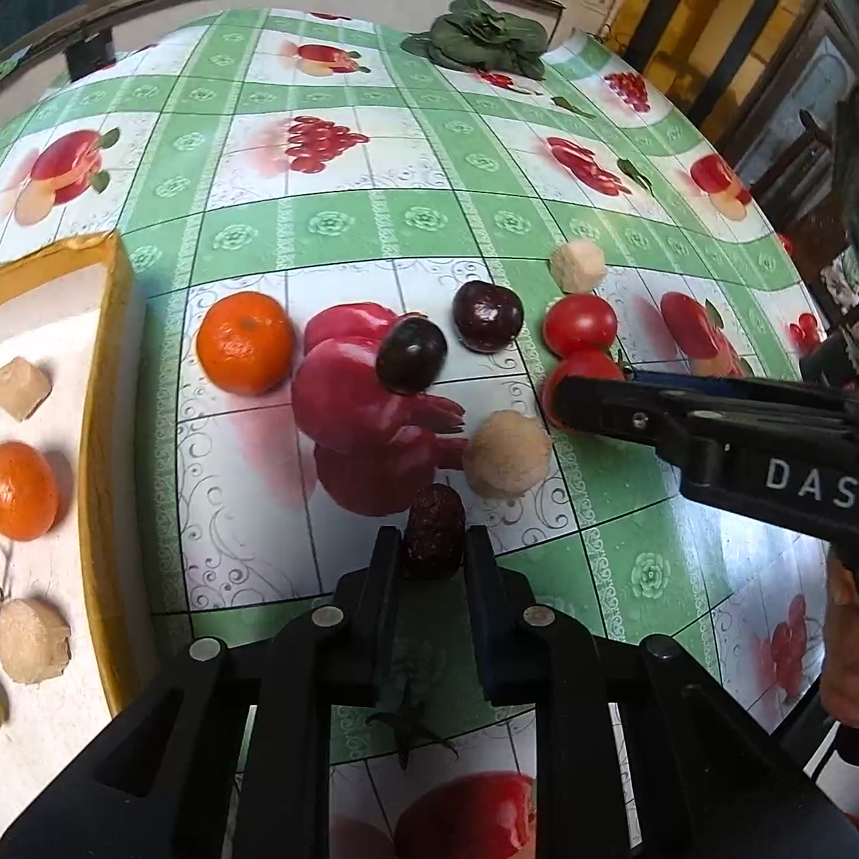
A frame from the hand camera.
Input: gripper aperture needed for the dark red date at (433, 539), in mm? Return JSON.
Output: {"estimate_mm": 18}
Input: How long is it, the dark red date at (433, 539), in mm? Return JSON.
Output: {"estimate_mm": 30}
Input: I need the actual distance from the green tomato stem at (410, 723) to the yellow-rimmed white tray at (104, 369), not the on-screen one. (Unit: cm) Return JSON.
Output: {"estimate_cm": 14.7}
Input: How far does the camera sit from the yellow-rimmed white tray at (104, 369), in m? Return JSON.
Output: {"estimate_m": 0.094}
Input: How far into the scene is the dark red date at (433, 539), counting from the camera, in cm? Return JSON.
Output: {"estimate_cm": 11.4}
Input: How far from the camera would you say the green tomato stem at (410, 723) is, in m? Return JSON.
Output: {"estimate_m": 0.107}
